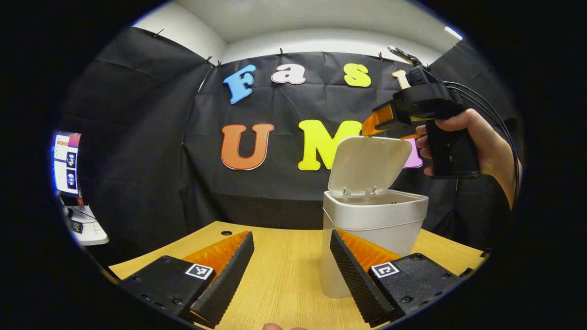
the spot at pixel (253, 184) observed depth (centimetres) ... 75.3
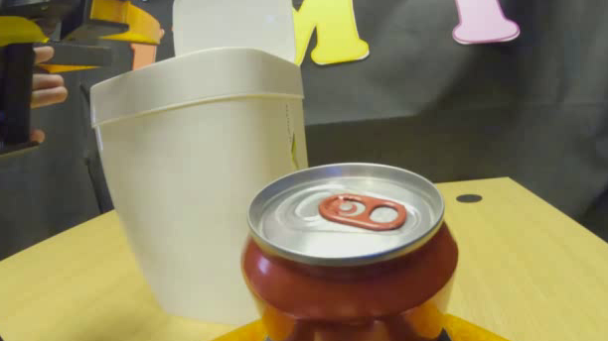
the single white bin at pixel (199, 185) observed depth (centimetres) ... 26.3
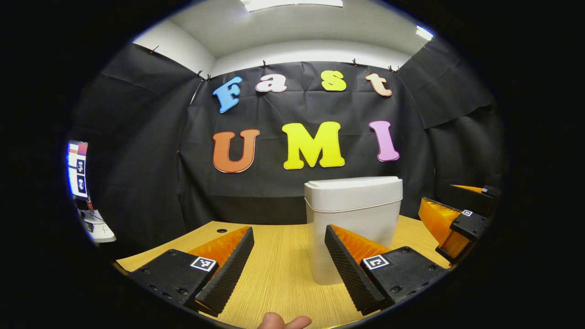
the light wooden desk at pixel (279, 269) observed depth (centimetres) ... 31.2
